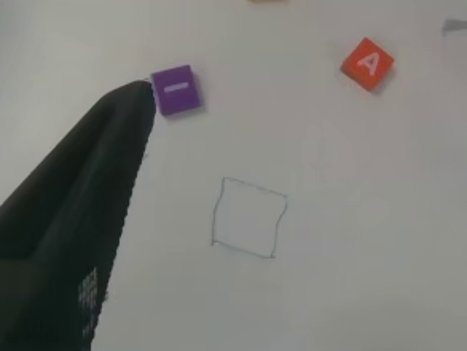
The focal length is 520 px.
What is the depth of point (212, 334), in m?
0.36
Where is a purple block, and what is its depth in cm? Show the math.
Pixel: (177, 96)
Endpoints: (171, 69), (181, 110)
Apparent size = √((181 - 171)² + (110 - 69)²) = 42 px
True size ≈ 3.2 cm
Distance = focal length · true size / apparent size = 520 · 3.2 / 42 = 39.6 cm
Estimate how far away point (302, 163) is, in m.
0.39
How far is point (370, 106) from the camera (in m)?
0.41
